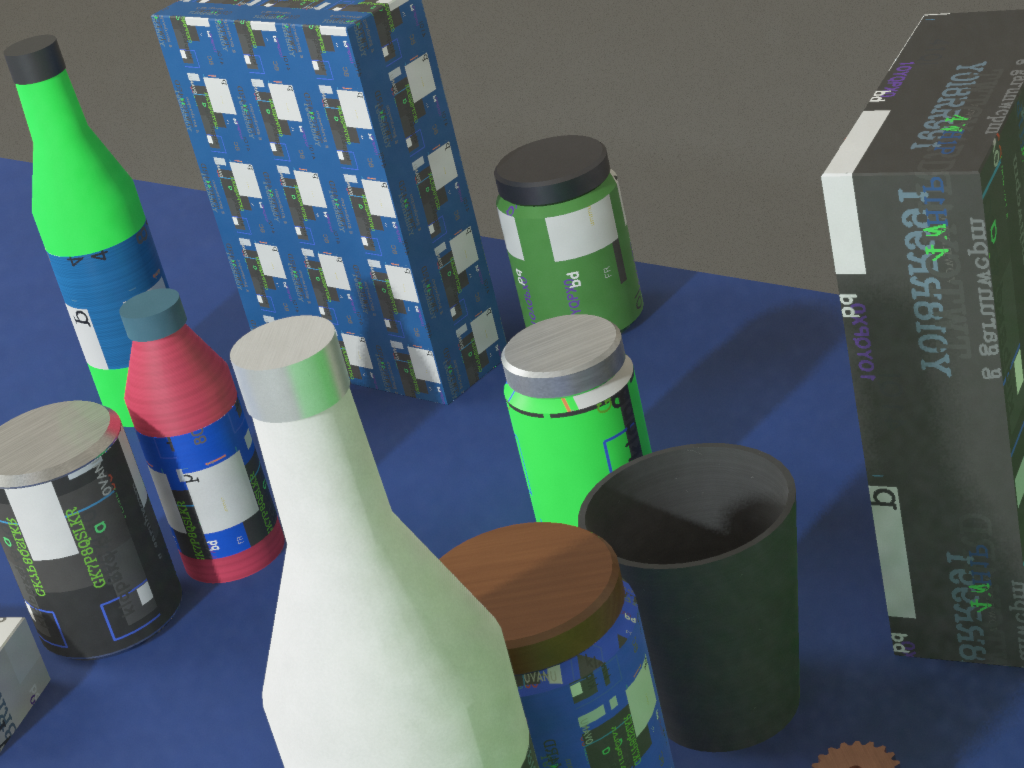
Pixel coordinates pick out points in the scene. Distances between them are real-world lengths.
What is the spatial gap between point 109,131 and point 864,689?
11.219 feet

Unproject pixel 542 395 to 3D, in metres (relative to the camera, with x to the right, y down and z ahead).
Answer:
(0.014, 0.005, 0.934)

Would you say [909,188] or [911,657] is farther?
[911,657]

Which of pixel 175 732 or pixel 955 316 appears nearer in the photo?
pixel 955 316

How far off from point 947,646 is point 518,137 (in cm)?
277.9

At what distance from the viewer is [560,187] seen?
110.1 centimetres

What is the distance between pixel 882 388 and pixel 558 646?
19.4 cm

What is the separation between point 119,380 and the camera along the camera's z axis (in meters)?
1.172

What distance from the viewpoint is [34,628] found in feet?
3.345

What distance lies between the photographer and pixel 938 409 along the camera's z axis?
0.778 meters

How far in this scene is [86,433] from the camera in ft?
3.122

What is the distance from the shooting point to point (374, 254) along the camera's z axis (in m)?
1.098

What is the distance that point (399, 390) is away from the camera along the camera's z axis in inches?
45.20

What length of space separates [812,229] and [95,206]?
1.999 m

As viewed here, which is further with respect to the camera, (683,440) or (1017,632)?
(683,440)

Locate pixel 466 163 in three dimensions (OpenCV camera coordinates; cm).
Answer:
(-8.0, -38.7, 350.6)

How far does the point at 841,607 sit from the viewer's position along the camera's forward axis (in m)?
0.891
